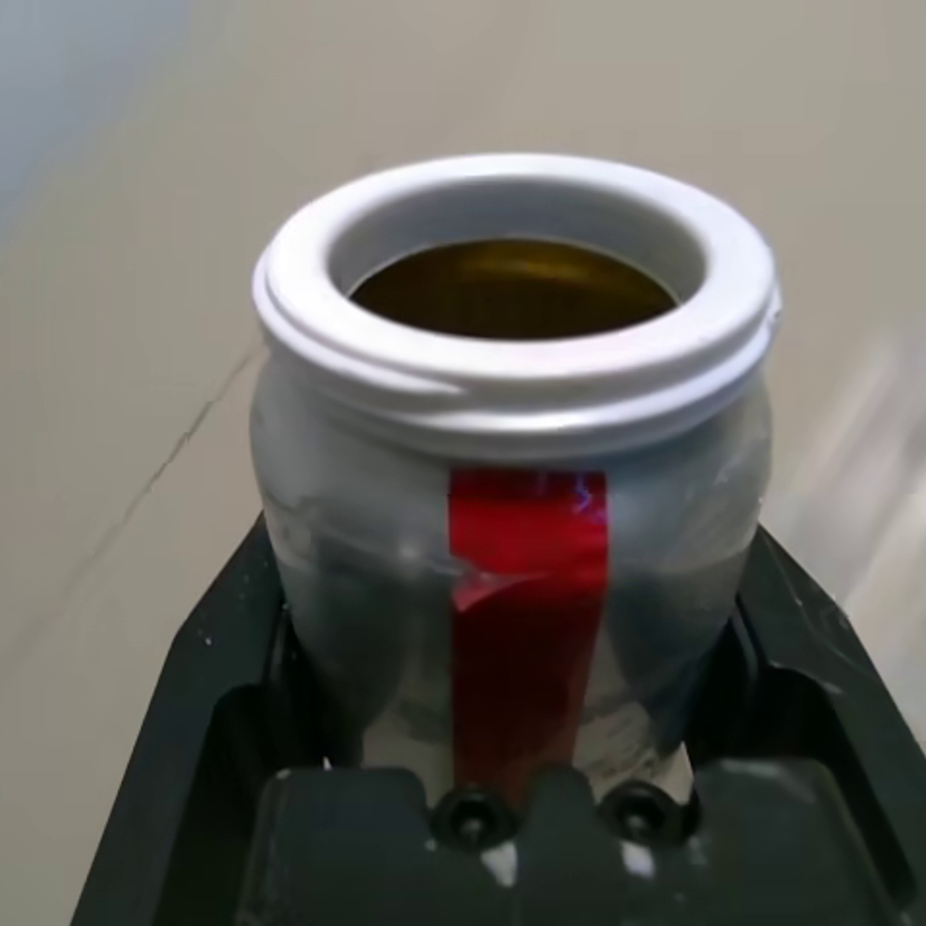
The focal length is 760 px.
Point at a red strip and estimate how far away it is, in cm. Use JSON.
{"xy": [531, 529], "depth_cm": 6.3}
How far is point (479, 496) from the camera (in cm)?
6.3
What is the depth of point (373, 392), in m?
0.061
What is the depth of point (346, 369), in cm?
6.2
